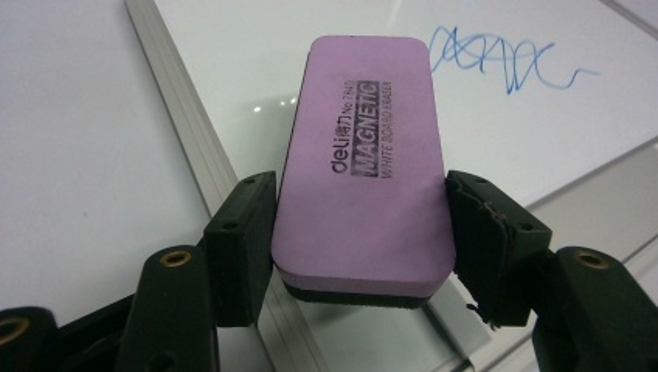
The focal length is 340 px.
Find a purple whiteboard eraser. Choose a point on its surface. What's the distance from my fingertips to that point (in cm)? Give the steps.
Where the fingertips would meet: pixel (359, 192), depth ≈ 11.2 cm
Purple whiteboard eraser: pixel (363, 248), depth ≈ 8.5 cm
Forward = object depth - fingertip depth = 8.5 - 11.2 = -2.7 cm
Right of the fingertips ≈ -0.1 cm
Down from the fingertips ≈ 1.4 cm
Total distance = √(forward² + right² + down²) = √((-2.7)² + (-0.1)² + 1.4²) = 3.0 cm
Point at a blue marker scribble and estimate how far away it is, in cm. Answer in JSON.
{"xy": [475, 50], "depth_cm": 25.9}
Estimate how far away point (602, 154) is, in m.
0.220
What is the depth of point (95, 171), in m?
0.156
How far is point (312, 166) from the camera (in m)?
0.099
